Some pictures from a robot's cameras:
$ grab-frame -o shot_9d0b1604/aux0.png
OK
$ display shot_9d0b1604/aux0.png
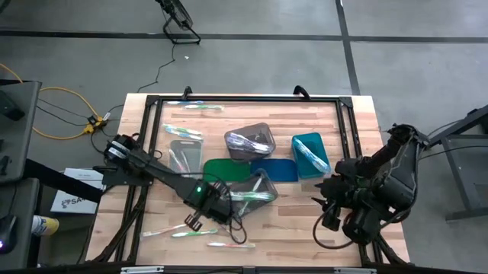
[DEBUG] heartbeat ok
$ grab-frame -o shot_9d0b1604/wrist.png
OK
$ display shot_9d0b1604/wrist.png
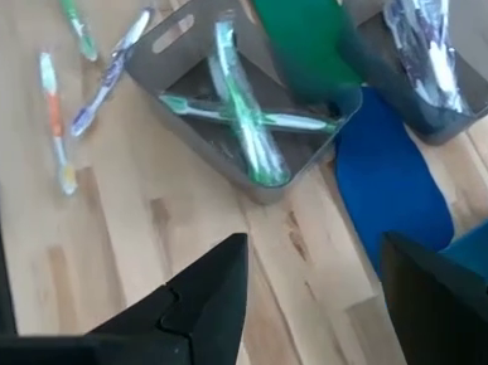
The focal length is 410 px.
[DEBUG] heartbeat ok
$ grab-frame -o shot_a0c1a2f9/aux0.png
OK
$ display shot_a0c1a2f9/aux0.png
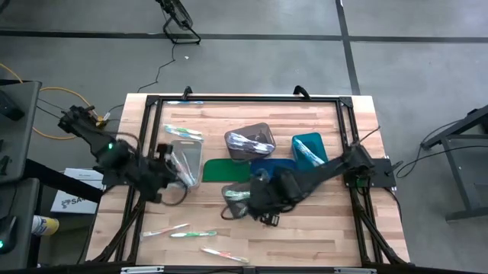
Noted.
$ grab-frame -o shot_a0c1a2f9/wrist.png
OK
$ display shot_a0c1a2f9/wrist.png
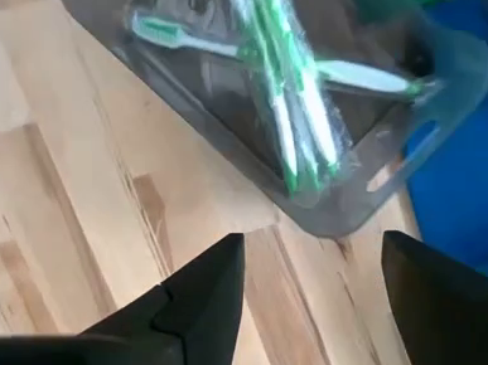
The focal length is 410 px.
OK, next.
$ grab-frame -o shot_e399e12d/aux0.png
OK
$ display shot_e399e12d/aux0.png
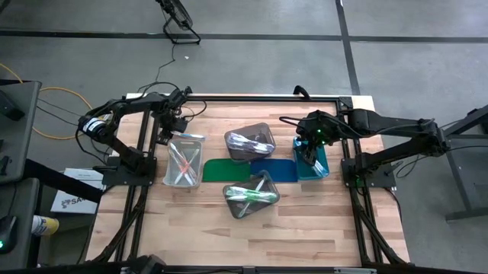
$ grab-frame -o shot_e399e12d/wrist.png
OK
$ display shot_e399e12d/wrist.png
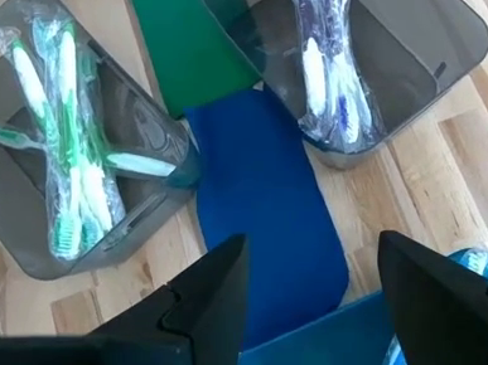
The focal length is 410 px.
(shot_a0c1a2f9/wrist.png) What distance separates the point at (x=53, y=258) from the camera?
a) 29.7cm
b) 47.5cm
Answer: a) 29.7cm
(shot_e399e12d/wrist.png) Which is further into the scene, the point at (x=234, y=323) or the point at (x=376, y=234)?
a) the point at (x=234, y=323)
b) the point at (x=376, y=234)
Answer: b) the point at (x=376, y=234)
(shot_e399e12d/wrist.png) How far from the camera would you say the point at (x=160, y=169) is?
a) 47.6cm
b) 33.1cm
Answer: b) 33.1cm
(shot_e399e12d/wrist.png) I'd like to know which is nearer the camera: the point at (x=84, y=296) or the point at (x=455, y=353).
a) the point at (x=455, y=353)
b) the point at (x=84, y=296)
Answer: a) the point at (x=455, y=353)
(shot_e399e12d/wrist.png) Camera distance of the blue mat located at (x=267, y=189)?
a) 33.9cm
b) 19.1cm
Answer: a) 33.9cm
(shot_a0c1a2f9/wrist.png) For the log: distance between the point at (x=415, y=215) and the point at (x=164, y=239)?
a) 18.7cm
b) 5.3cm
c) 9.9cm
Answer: a) 18.7cm
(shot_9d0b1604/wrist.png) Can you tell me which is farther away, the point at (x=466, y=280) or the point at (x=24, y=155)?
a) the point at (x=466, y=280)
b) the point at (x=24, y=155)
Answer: b) the point at (x=24, y=155)
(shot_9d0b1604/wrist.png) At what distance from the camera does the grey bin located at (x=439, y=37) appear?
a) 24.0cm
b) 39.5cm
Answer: b) 39.5cm
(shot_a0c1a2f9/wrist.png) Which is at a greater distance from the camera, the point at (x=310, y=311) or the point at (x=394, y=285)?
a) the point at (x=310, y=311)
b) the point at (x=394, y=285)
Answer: a) the point at (x=310, y=311)
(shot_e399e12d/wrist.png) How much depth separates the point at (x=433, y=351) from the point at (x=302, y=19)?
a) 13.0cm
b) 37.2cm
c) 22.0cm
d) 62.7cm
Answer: c) 22.0cm
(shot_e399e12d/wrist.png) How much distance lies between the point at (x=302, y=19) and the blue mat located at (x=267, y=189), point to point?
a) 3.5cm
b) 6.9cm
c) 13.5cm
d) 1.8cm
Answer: c) 13.5cm
